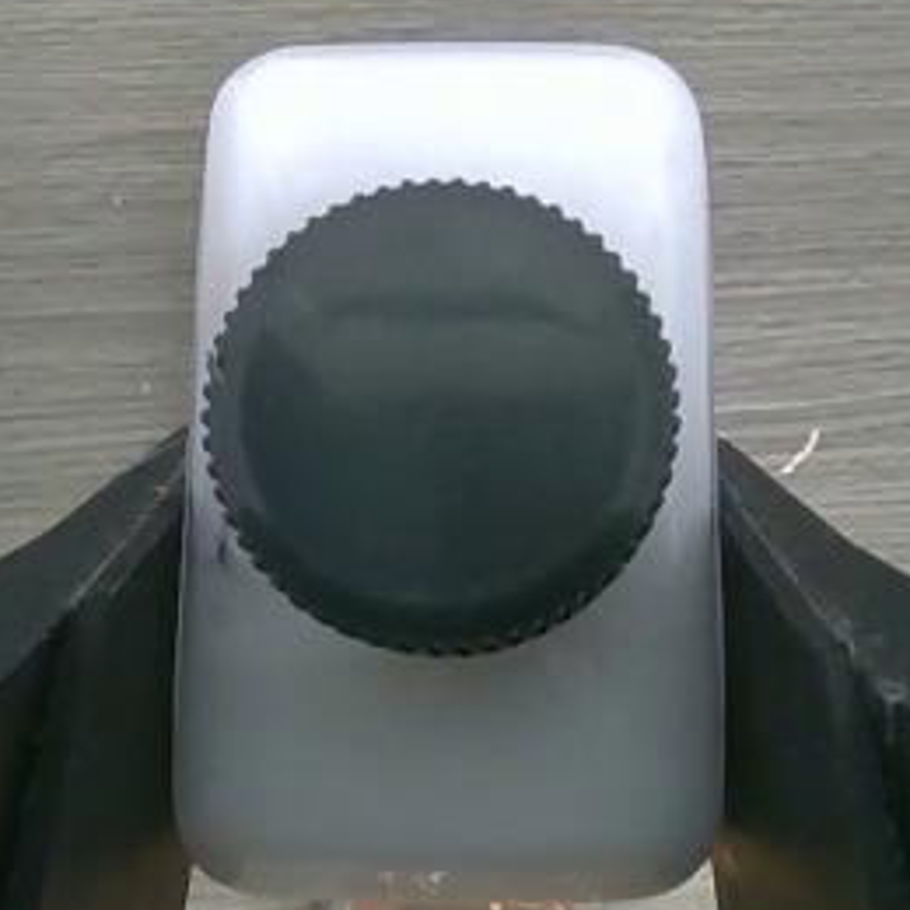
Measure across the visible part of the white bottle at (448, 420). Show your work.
Physical size: about 7.7 cm
Edges: (448, 43), (448, 897)
Apparent size = 897 - 43 = 854 px
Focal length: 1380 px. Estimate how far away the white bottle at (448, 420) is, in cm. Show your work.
Distance = focal length * physical size / apparent size = 1380 * 7.7 / 854 = 12.4 cm
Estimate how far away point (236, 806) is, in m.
0.117
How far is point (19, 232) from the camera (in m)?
0.289
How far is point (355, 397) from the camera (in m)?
0.102
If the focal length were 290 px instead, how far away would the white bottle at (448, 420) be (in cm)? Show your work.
Distance = focal length * physical size / apparent size = 290 * 7.7 / 854 = 2.6 cm
